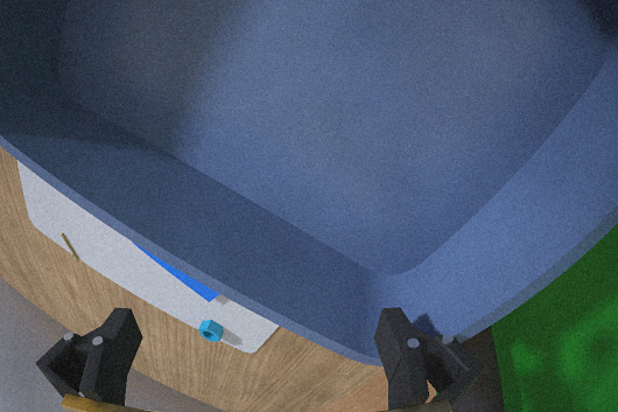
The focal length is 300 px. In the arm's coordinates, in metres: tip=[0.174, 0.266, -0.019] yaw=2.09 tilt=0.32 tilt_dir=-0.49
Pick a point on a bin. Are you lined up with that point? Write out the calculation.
Bin: pixel (335, 120)
Spot straight below the gripper: (290, 233)
Error right in the picture ≈ 0.019 m
Error up in the picture ≈ 0.067 m
Picture right, in the arm's axes = (cos(yaw), sin(yaw)) = (cos(2.09), sin(2.09)) = (-0.496, 0.868)
Picture up, in the arm's axes = (-sin(yaw), cos(yaw)) = (-0.868, -0.496)
Move = error right × picture right + error up × picture up = 0.019 × (-0.496, 0.868) + 0.067 × (-0.868, -0.496) = (-0.068, -0.017) m
Target = tip + move = (0.174, 0.266) + (-0.068, -0.017) = (0.106, 0.249) m
Length of the move = √((-0.068)² + (-0.017)²) = 0.070 m
Lined up (within 0.02 m)? 0.070 ≥ 0.02, so no
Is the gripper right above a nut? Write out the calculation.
Nut: pixel (212, 328)
Spot straight below the gripper: (290, 233)
Error right in the picture ≈ -0.065 m
Error up in the picture ≈ -0.112 m
Picture right, in the arm's axes = (cos(yaw), sin(yaw)) = (cos(2.09), sin(2.09)) = (-0.496, 0.868)
Picture up, in the arm's axes = (-sin(yaw), cos(yaw)) = (-0.868, -0.496)
Move = error right × picture right + error up × picture up = -0.065 × (-0.496, 0.868) + (-0.112) × (-0.868, -0.496) = (0.129, -0.001) m
Target = tip + move = (0.174, 0.266) + (0.129, -0.001) = (0.303, 0.265) m
Length of the move = √(0.129² + (-0.001)²) = 0.129 m
Lined up (within 0.02 m)? 0.129 ≥ 0.02, so no
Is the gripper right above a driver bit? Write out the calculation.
Driver bit: pixel (70, 246)
Spot straight below the gripper: (290, 233)
Error right in the picture ≈ -0.223 m
Error up in the picture ≈ -0.059 m
Picture right, in the arm's axes = (cos(yaw), sin(yaw)) = (cos(2.09), sin(2.09)) = (-0.496, 0.868)
Picture up, in the arm's axes = (-sin(yaw), cos(yaw)) = (-0.868, -0.496)
Move = error right × picture right + error up × picture up = -0.223 × (-0.496, 0.868) + (-0.059) × (-0.868, -0.496) = (0.162, -0.164) m
Target = tip + move = (0.174, 0.266) + (0.162, -0.164) = (0.336, 0.102) m
Length of the move = √(0.162² + (-0.164)²) = 0.231 m
Lined up (within 0.02 m)? 0.231 ≥ 0.02, so no
